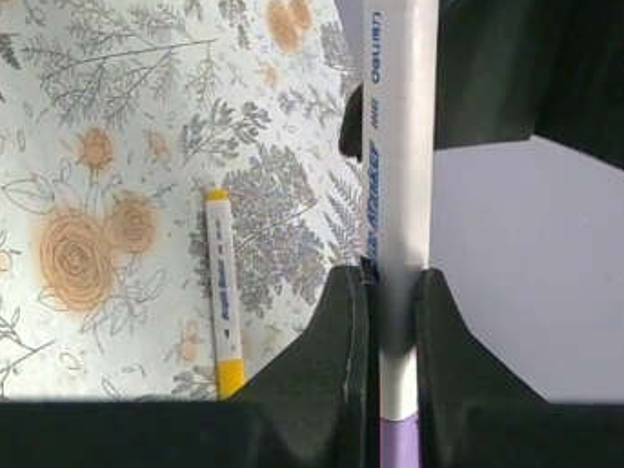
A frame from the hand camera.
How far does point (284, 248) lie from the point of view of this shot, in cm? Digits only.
50.3
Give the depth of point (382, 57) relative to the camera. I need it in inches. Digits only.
5.3
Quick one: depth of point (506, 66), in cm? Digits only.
18.4
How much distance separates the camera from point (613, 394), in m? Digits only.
0.724
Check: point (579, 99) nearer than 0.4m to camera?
Yes.
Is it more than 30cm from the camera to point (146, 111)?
Yes.
